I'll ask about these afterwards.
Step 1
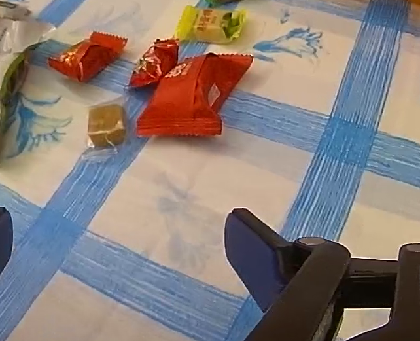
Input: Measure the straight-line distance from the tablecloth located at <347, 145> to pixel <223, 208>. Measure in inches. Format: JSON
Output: {"result_in": 2.9}
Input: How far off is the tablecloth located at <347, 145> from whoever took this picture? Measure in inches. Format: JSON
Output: {"result_in": 10.1}
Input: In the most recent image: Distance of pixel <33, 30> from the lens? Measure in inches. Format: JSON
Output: {"result_in": 12.1}
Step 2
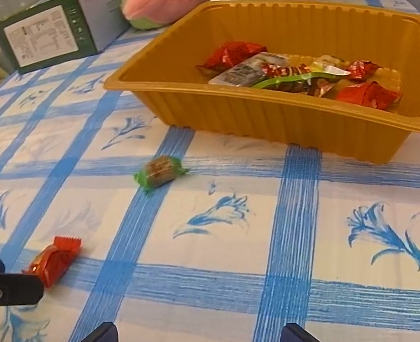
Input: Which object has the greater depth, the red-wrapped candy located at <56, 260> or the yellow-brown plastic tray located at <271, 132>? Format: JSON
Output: {"result": "yellow-brown plastic tray"}
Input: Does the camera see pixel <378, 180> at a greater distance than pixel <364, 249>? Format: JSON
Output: {"result": true}
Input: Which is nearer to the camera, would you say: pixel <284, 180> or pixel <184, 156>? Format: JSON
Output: {"result": "pixel <284, 180>"}
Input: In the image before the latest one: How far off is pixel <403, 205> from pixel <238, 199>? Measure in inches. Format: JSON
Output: {"result_in": 3.3}
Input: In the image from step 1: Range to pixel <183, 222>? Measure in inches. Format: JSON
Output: {"result_in": 9.5}
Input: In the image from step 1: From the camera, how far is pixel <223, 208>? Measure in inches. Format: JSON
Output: {"result_in": 9.6}
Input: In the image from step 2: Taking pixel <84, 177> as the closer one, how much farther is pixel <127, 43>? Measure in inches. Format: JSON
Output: {"result_in": 10.2}
